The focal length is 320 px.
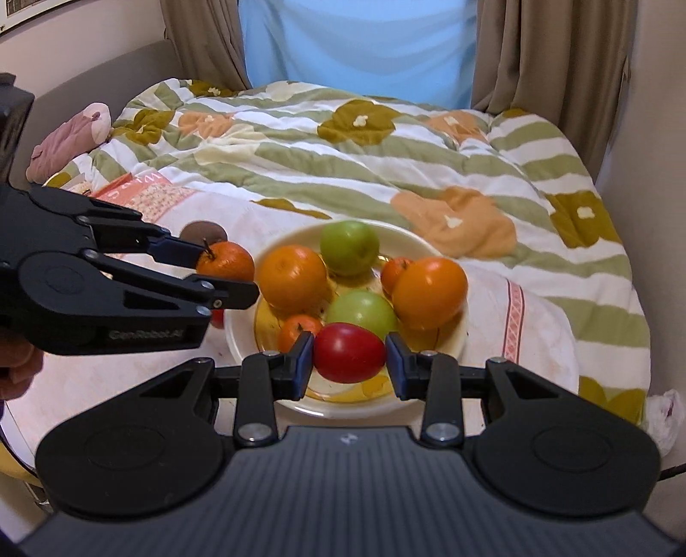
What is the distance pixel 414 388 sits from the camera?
0.10m

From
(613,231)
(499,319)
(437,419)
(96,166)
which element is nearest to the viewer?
(437,419)

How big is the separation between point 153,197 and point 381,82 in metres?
1.23

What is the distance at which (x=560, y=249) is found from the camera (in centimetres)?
57.5

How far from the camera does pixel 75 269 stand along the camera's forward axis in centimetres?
9.7

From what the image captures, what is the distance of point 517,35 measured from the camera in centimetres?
75.4

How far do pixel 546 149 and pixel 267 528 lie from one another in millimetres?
1052

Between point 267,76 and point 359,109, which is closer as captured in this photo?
point 359,109

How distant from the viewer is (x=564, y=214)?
26.05 inches

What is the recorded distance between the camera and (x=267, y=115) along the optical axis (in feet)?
3.36

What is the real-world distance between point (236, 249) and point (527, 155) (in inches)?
37.23

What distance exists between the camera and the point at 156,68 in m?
1.19

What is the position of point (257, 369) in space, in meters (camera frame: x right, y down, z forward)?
(-0.026, 0.031, 0.089)

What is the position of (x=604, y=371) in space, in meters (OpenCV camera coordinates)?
(0.426, 0.178, 0.380)

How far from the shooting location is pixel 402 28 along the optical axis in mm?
1108

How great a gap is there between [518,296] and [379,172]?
1.836 feet

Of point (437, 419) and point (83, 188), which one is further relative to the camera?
point (83, 188)
